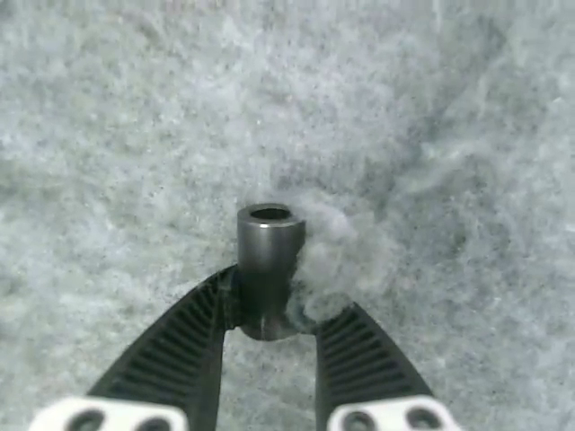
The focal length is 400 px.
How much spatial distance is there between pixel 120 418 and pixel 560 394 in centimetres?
14.5

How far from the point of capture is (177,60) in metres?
0.126

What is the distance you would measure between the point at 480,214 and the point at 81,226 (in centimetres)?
12.9

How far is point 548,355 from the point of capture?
0.140 meters

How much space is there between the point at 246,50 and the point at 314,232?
62 millimetres

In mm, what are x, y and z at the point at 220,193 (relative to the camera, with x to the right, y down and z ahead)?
(-24, -7, 130)

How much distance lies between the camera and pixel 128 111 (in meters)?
0.126

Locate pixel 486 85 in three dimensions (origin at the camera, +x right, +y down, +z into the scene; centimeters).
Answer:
(6.2, -4.3, 13.3)

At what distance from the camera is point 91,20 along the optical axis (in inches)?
4.88

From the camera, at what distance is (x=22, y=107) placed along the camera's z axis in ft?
0.406

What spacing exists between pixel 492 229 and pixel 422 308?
0.035 metres

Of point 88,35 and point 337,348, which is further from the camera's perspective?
point 88,35

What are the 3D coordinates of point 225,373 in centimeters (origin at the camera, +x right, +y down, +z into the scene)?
(-2.3, 5.1, 13.3)

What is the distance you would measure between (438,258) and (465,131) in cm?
4.3

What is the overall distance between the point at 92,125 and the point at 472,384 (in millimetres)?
151

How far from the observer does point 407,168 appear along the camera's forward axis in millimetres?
133

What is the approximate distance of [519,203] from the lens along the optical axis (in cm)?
13.6

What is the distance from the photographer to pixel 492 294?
5.41 inches

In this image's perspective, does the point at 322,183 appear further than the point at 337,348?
Yes

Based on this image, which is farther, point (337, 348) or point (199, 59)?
point (199, 59)

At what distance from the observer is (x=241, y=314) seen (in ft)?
0.382
